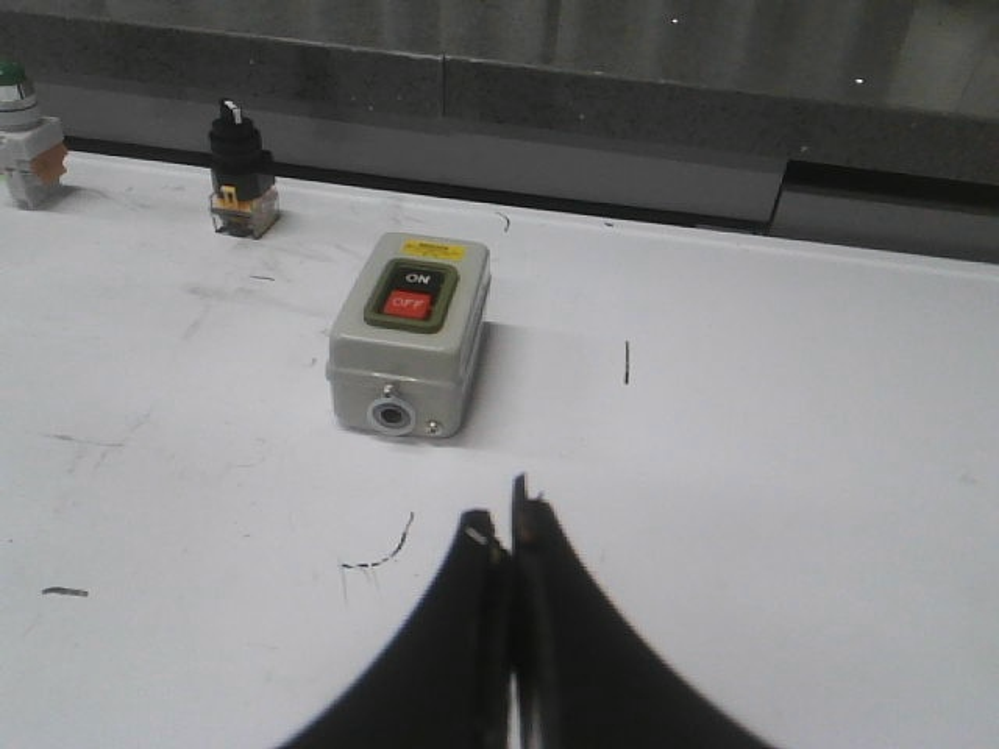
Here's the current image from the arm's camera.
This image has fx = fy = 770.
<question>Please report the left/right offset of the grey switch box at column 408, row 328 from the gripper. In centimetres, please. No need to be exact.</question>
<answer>4 centimeters to the left</answer>
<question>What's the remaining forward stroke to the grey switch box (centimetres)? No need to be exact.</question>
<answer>~20 centimeters</answer>
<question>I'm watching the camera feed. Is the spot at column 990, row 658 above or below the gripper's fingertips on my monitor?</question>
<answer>below</answer>
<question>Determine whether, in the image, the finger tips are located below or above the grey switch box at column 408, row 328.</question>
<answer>below</answer>
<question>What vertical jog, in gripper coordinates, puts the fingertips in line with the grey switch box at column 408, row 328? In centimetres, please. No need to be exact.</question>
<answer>3 centimeters down</answer>
